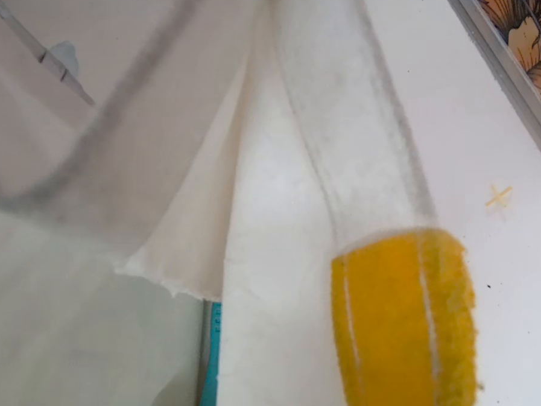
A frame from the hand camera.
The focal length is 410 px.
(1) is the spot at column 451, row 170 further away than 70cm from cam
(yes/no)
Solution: No.
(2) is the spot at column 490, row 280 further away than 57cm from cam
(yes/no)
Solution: No.
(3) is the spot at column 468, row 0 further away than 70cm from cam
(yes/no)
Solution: No.
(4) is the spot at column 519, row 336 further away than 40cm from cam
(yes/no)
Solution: No.
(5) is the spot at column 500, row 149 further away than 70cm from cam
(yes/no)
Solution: No.
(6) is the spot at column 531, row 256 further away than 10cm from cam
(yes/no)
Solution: Yes.
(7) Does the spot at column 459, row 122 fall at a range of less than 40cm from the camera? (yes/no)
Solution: Yes.
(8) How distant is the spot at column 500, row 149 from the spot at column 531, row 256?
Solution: 8.2cm.
